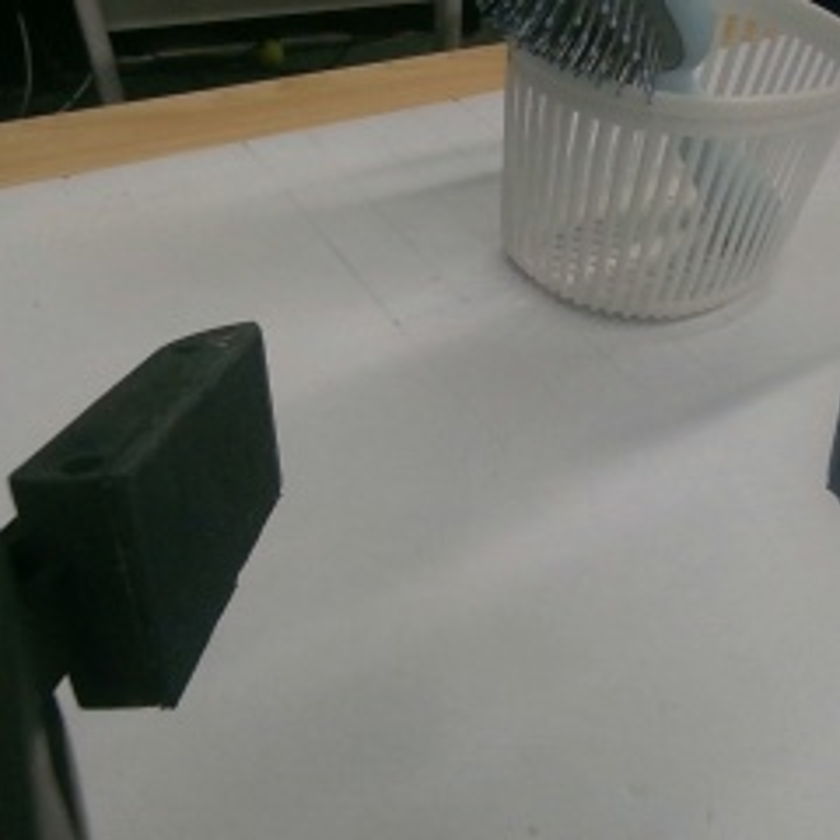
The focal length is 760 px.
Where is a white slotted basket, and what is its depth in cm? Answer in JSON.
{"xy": [656, 183], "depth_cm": 25.3}
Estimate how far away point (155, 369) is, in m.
0.090
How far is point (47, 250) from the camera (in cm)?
29.1
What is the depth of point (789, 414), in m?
0.278
